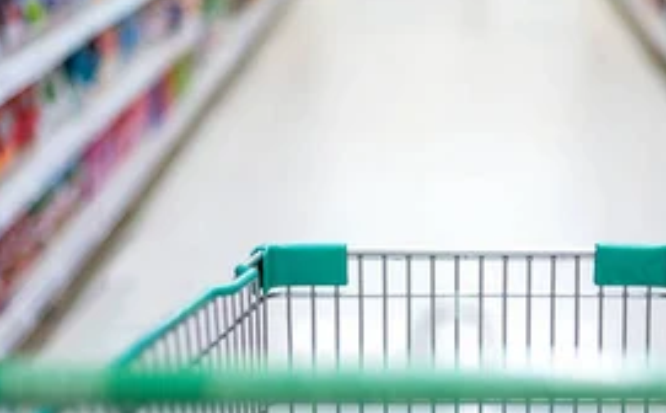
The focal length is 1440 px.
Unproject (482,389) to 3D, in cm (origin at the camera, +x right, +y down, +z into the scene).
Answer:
(14, 17, 133)

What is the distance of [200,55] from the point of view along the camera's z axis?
7.75 metres

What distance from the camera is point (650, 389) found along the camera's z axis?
131 centimetres

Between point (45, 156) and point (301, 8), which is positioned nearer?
point (45, 156)

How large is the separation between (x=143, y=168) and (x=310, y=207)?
0.68 m

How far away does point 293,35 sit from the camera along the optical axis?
33.0ft

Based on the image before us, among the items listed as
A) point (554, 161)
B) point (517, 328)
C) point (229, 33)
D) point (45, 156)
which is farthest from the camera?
point (229, 33)

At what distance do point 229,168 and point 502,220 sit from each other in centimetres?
143

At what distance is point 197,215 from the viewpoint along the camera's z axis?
572cm

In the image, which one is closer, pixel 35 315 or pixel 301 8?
pixel 35 315

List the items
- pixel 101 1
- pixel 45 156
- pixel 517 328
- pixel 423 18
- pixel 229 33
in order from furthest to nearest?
pixel 423 18 → pixel 229 33 → pixel 101 1 → pixel 45 156 → pixel 517 328

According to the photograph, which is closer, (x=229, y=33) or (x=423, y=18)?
(x=229, y=33)

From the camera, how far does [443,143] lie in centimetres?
687

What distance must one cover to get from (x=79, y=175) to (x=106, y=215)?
170mm

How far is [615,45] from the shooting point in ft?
31.3

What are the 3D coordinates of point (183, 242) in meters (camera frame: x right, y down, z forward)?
(-0.55, 0.13, 5.36)

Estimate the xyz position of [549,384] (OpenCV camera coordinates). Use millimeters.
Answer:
(204, 169, 1354)

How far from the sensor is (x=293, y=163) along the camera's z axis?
6518 mm

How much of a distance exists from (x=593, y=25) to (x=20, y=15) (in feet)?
21.3

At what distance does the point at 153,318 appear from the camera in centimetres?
456

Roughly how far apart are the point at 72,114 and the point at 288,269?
9.81ft

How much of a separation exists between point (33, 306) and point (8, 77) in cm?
64

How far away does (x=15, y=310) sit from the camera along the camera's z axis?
3.99 m
